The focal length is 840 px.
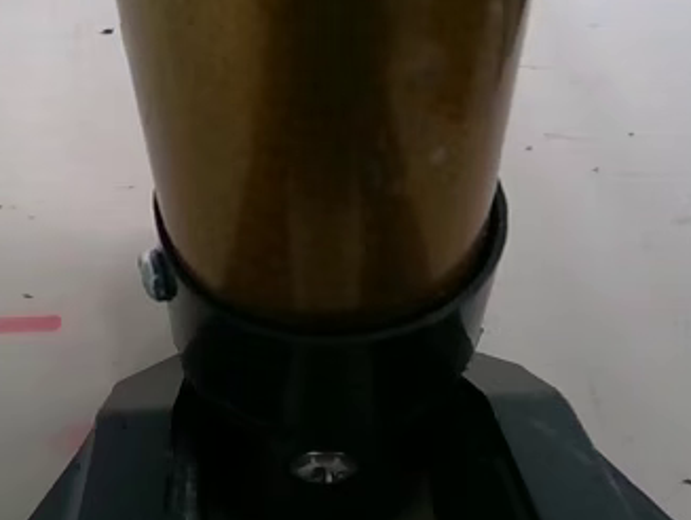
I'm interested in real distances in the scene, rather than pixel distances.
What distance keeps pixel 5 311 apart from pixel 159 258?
0.046m

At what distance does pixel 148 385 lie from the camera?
0.268 ft

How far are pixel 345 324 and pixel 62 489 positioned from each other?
2.8cm

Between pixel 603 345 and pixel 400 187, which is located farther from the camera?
pixel 603 345

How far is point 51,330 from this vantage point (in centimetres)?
10.4

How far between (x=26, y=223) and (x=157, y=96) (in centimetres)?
6.6

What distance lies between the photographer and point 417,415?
7.7 centimetres

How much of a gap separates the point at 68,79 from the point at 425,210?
0.309ft

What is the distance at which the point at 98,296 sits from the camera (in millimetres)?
109

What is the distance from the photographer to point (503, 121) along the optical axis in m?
0.063

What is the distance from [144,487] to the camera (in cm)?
6.5

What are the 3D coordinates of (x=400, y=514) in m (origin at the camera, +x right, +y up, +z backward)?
(0.006, -0.028, -0.092)

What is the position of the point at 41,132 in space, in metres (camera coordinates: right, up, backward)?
(-0.048, 0.020, -0.127)

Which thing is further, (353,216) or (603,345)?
(603,345)

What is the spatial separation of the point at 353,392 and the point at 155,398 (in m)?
0.021

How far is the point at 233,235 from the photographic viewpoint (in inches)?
2.43

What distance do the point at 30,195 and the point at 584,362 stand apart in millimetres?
81

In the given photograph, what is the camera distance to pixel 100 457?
0.069m

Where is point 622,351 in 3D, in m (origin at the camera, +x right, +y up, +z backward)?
(0.036, -0.012, -0.115)

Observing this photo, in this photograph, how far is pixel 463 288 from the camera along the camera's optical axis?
0.229 feet
